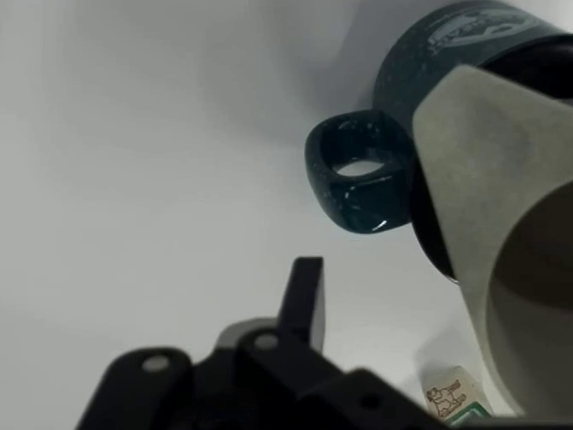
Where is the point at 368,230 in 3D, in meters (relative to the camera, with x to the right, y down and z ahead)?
(0.032, 0.006, 0.244)

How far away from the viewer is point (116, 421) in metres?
0.099

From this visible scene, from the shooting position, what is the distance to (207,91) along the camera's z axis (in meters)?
0.287

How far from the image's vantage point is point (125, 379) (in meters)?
0.109

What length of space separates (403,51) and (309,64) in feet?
0.144

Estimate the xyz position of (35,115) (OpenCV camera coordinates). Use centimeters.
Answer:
(-10.7, -4.3, 28.7)

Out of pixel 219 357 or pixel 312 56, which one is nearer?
pixel 219 357

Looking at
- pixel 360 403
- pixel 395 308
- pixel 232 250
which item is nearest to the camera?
pixel 360 403

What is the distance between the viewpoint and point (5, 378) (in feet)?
1.176

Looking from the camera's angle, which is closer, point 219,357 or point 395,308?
point 219,357

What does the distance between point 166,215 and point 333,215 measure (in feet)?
0.327

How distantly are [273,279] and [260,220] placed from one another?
3.8 cm

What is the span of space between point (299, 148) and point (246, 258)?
2.67 inches

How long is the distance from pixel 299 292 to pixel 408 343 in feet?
0.830

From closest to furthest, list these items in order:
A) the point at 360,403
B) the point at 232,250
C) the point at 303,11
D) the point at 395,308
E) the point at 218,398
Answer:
the point at 360,403
the point at 218,398
the point at 303,11
the point at 232,250
the point at 395,308

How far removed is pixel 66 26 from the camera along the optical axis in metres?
0.269

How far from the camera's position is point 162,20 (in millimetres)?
270

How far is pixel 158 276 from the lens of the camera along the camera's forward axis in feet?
1.100

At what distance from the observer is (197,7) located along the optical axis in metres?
0.268

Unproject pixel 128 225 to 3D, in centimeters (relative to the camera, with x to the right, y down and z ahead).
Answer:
(-7.5, 0.5, 31.8)

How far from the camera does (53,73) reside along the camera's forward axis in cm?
27.8

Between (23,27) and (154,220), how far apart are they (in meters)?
0.101

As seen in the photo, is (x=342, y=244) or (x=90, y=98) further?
(x=342, y=244)
